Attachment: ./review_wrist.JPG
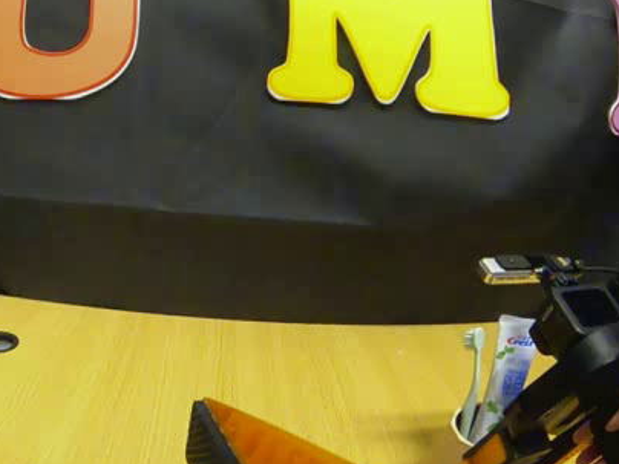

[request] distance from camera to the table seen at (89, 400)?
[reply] Approx. 41.0 cm
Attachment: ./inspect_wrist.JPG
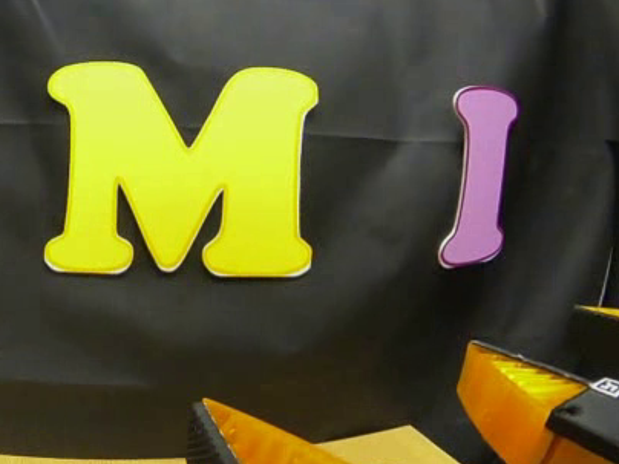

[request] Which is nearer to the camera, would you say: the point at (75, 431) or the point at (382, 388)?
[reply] The point at (75, 431)
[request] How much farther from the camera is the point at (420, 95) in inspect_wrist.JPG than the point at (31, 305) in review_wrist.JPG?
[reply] 13.9 cm
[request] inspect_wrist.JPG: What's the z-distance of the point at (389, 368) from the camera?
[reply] Approx. 75.5 cm
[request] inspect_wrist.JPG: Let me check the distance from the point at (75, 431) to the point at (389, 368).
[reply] Approx. 48.3 cm
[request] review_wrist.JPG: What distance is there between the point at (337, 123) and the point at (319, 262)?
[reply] Approx. 20.7 cm
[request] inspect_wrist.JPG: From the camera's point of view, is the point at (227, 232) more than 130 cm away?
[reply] No
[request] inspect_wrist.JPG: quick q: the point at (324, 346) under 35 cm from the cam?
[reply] No
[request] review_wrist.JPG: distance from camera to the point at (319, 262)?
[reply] Approx. 66.2 cm
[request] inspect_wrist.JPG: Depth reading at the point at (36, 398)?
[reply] Approx. 52.2 cm
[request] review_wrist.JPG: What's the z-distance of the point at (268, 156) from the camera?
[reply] Approx. 61.1 cm
